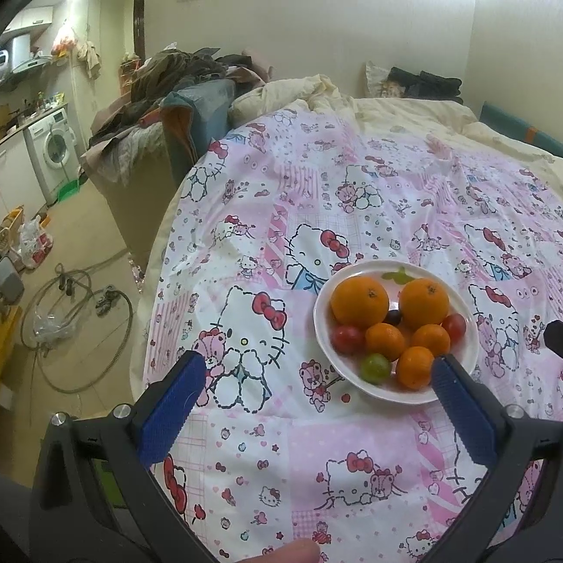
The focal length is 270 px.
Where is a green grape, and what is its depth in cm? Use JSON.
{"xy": [375, 368], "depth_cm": 23.6}
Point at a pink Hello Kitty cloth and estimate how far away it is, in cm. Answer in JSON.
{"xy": [281, 454], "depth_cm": 18.4}
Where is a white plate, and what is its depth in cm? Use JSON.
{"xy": [466, 351], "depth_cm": 26.3}
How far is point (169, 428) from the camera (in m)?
0.069
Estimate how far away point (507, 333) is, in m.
0.281
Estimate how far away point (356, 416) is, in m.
0.226
